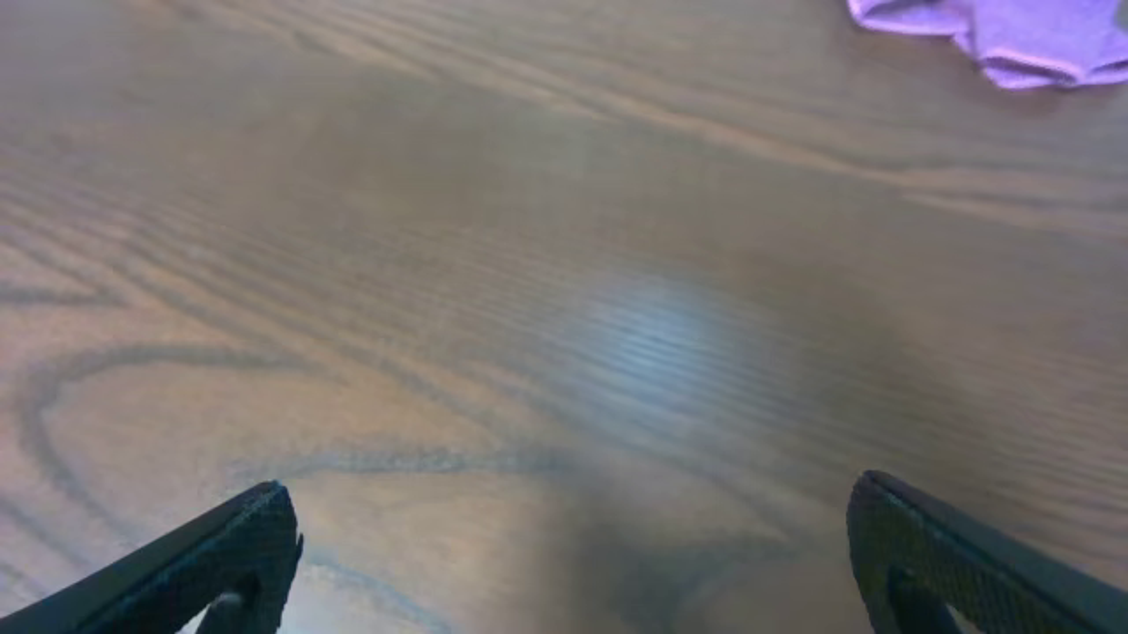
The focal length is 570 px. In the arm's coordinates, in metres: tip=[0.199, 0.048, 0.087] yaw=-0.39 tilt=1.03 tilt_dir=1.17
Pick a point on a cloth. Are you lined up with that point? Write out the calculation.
Cloth: at (1044, 43)
Where the gripper would land if lowered straight down: (552, 607)
Error right in the image ≈ 0.263 m
Error up in the image ≈ 0.271 m
Image right, in the arm's axes = (cos(yaw), sin(yaw)) = (cos(-0.39), sin(-0.39)) = (0.925, -0.380)
Image up, in the arm's axes = (-sin(yaw), cos(yaw)) = (0.380, 0.925)
Move = error right × image right + error up × image up = 0.263 × (0.925, -0.380) + 0.271 × (0.380, 0.925) = (0.346, 0.151) m
Goal = tip + move = (0.199, 0.048) + (0.346, 0.151) = (0.545, 0.199) m
Distance to move = √(0.346² + 0.151²) = 0.378 m
Lined up (within 0.02 m)? 0.378 ≥ 0.02, so no
